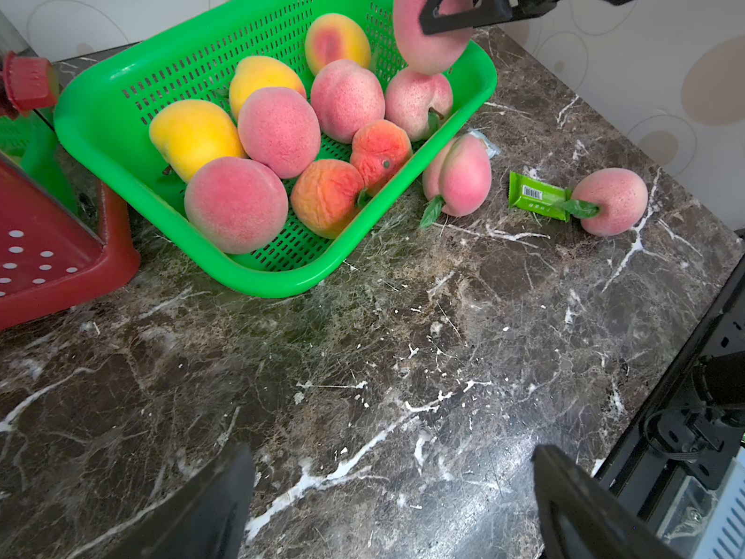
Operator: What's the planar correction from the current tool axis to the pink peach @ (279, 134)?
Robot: left by 9.7 cm / up by 6.9 cm
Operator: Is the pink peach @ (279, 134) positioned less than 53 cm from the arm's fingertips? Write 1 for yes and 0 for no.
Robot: 1
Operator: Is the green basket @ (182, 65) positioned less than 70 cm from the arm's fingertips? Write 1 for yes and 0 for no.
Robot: 1
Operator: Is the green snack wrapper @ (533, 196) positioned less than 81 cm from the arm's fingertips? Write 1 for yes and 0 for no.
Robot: 1
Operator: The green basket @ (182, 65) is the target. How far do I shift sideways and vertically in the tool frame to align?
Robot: left by 20.2 cm / up by 12.3 cm
